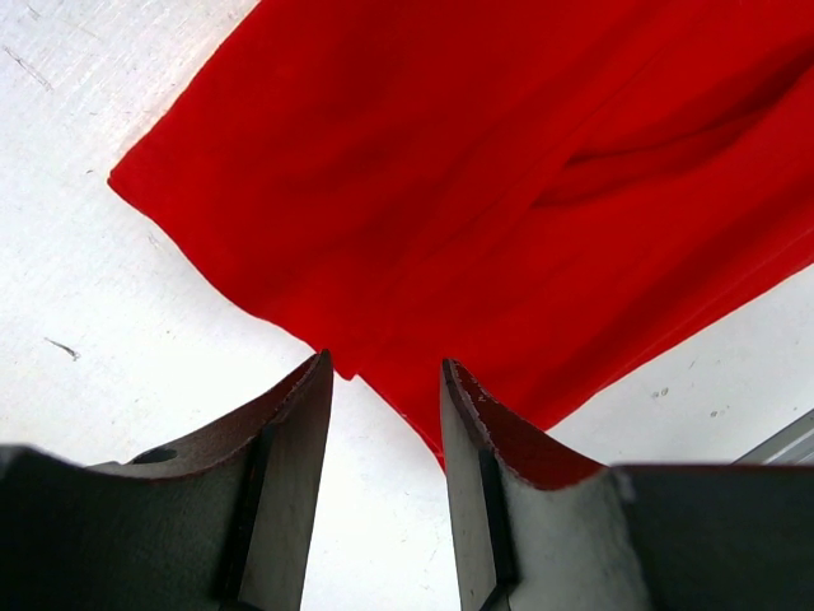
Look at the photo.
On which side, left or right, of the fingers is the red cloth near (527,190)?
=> Right.
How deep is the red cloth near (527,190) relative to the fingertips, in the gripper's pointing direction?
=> I'd say 7.9 centimeters.
